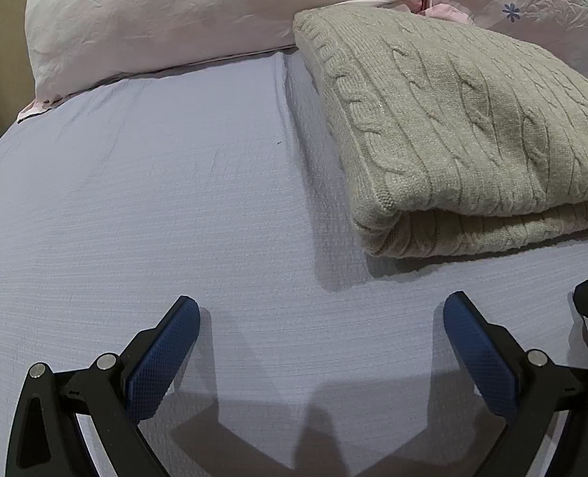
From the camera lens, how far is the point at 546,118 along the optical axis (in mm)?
82

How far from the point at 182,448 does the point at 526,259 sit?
0.558 ft

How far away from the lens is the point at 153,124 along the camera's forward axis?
0.663 ft

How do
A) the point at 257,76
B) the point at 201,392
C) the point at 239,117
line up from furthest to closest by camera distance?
the point at 257,76, the point at 239,117, the point at 201,392

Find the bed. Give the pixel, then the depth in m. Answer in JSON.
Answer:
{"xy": [142, 200], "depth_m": 0.155}

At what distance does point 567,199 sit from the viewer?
0.09m

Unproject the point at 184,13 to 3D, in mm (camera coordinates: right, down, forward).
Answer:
(-118, -223, 215)

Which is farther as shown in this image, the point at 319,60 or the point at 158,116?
the point at 158,116

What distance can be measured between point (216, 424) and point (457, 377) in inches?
3.60

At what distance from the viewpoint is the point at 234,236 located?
13.5 centimetres

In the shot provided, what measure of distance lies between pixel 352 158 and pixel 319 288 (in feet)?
0.17

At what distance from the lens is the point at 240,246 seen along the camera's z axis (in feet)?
0.43

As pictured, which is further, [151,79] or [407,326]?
[151,79]

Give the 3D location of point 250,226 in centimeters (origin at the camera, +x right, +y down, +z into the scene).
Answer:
(-2.1, -0.5, 13.7)

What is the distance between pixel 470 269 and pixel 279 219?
0.297ft

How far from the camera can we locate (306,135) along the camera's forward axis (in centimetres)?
17.1

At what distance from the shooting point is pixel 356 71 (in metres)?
0.09

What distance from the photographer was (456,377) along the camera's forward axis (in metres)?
0.09
